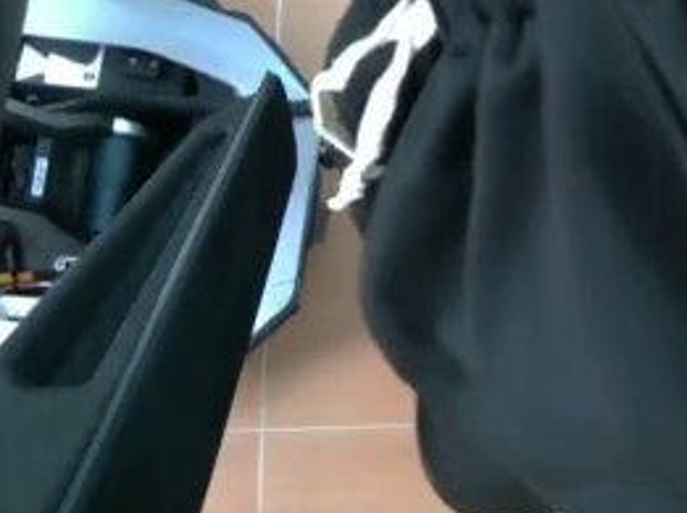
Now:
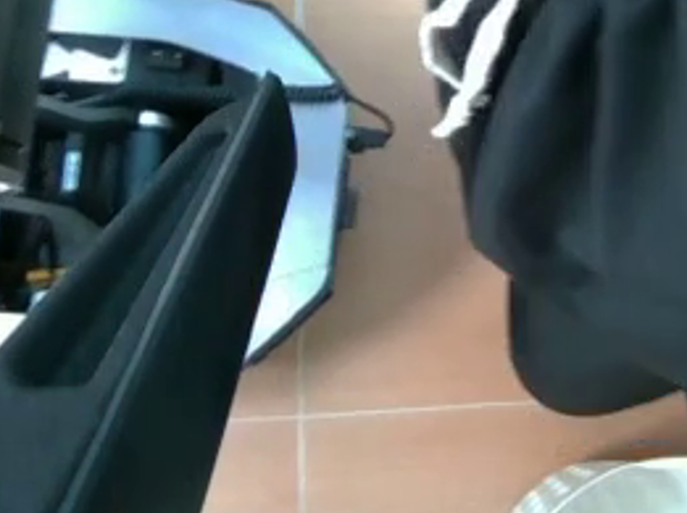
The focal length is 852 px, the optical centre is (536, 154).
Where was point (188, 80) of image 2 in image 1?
[162, 89]
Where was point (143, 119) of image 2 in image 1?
[116, 126]
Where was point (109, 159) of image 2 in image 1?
[79, 166]
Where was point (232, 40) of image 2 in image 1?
[209, 51]
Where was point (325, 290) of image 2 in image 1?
[291, 305]
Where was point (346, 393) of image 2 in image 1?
[309, 407]
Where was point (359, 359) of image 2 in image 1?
[324, 373]
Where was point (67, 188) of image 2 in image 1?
[34, 193]
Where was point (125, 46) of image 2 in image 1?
[100, 51]
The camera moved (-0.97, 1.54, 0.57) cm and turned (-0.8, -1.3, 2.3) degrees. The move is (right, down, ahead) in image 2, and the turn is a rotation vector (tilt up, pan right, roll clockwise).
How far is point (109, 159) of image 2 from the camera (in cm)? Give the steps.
In image 1: (79, 166)
Lens distortion: small
Without the rotation = (79, 166) rotated by (0.8, 1.3, -2.3) degrees = (104, 172)
Shift in y = 172 - 159 = 13 px
Pixels from centre = 172 - 154 = 18 px
Depth = (focal length × move down - pixels from centre × move ahead) / shift = (852 × 1.54 - 18 × 0.57) / 13 = (1312.08 - 10.26) / 13 = 1301.82 / 13 = 100.1 cm
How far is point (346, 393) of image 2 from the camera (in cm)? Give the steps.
In image 1: (309, 407)
Lens distortion: small
Without the rotation = (309, 407) rotated by (0.8, 1.3, -2.3) degrees = (340, 401)
Shift in y = 401 - 393 = 8 px, too small to triangulate
Depth by eye ≈ 126.8 cm
